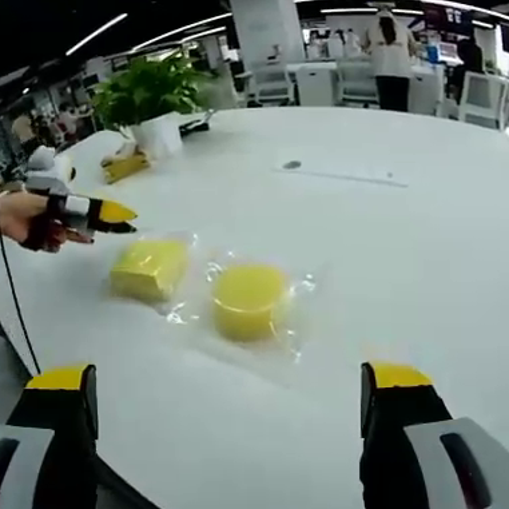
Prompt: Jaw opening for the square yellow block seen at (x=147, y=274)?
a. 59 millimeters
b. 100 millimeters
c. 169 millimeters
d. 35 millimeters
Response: b

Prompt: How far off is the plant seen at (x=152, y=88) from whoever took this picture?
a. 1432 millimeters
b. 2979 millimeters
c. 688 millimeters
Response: c

